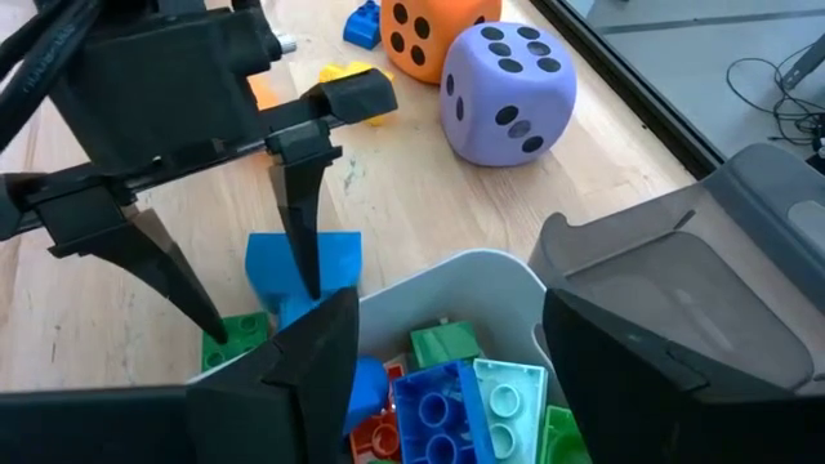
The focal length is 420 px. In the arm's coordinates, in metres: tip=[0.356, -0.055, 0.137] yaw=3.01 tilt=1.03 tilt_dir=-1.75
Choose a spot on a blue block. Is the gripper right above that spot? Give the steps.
Blue block: at (440, 407)
Going straight down, the gripper lands at: (425, 396)
Error right in the image ~ 0.006 m
Error up in the image ~ -0.003 m
Image right, in the arm's axes = (cos(yaw), sin(yaw)) = (cos(3.01), sin(3.01)) = (-0.991, 0.131)
Image up, in the arm's axes = (-sin(yaw), cos(yaw)) = (-0.131, -0.991)
Move = error right * image right + error up * image up = 0.006 * (-0.991, 0.131) + (-0.003) * (-0.131, -0.991) = (-0.006, 0.004) m
Goal = tip + move = (0.356, -0.055) + (-0.006, 0.004) = (0.350, -0.051) m
Distance to move = sqrt((-0.006)**2 + 0.004**2) = 0.007 m
Lined up (within 0.02 m)? 0.007 < 0.02, so yes
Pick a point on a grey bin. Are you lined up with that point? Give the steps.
Grey bin: at (700, 263)
Going straight down, the gripper lands at: (425, 396)
Error right in the image ~ 0.204 m
Error up in the image ~ 0.114 m
Image right, in the arm's axes = (cos(yaw), sin(yaw)) = (cos(3.01), sin(3.01)) = (-0.991, 0.131)
Image up, in the arm's axes = (-sin(yaw), cos(yaw)) = (-0.131, -0.991)
Move = error right * image right + error up * image up = 0.204 * (-0.991, 0.131) + 0.114 * (-0.131, -0.991) = (-0.217, -0.086) m
Goal = tip + move = (0.356, -0.055) + (-0.217, -0.086) = (0.139, -0.141) m
Distance to move = sqrt((-0.217)**2 + (-0.086)**2) = 0.233 m
Lined up (within 0.02 m)? 0.233 >= 0.02, so no
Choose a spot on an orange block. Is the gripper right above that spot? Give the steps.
Orange block: at (422, 23)
Going straight down, the gripper lands at: (425, 396)
Error right in the image ~ 0.001 m
Error up in the image ~ 0.286 m
Image right, in the arm's axes = (cos(yaw), sin(yaw)) = (cos(3.01), sin(3.01)) = (-0.991, 0.131)
Image up, in the arm's axes = (-sin(yaw), cos(yaw)) = (-0.131, -0.991)
Move = error right * image right + error up * image up = 0.001 * (-0.991, 0.131) + 0.286 * (-0.131, -0.991) = (-0.038, -0.283) m
Goal = tip + move = (0.356, -0.055) + (-0.038, -0.283) = (0.318, -0.338) m
Distance to move = sqrt((-0.038)**2 + (-0.283)**2) = 0.286 m
Lined up (within 0.02 m)? 0.286 >= 0.02, so no
